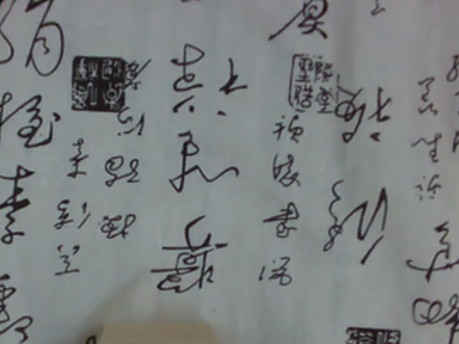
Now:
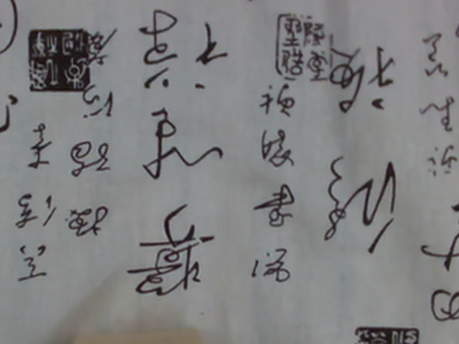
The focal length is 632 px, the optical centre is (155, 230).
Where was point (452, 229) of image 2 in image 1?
[434, 247]
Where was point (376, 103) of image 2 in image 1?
[374, 136]
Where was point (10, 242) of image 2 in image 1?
[49, 241]
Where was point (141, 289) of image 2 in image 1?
[161, 287]
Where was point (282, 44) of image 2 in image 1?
[295, 80]
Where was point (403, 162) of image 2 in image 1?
[394, 187]
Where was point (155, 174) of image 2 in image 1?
[178, 188]
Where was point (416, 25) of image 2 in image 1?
[412, 69]
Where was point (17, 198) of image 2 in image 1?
[56, 203]
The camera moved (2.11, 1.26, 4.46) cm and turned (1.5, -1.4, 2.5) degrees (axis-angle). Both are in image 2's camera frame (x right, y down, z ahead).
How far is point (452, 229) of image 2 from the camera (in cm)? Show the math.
Same point in image 1: (434, 247)
Lens distortion: small
With the camera's turn undone = (434, 247) rotated by (-1.5, 1.4, -2.5) degrees = (454, 251)
Parallax in y = 251 − 229 = 22 px
Pixels from centre = 251 − 230 = 21 px
Depth = (focal length × move down − pixels from centre × move ahead) / parallax = (632 × 1.26 − 21 × 4.46) / 22 = (796.32 − 93.66) / 22 = 702.66 / 22 = 31.9 cm
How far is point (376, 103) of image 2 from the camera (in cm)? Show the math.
Same point in image 1: (374, 136)
Lens distortion: small
With the camera's turn undone = (374, 136) rotated by (-1.5, 1.4, -2.5) degrees = (387, 142)
Parallax in y = 142 − 103 = 39 px
Pixels from centre = 142 − 230 = -88 px
Depth = (focal length × move down − pixels from centre × move ahead) / parallax = (632 × 1.26 − (-88) × 4.46) / 39 = (796.32 − (-392.48)) / 39 = 1188.8 / 39 = 30.5 cm
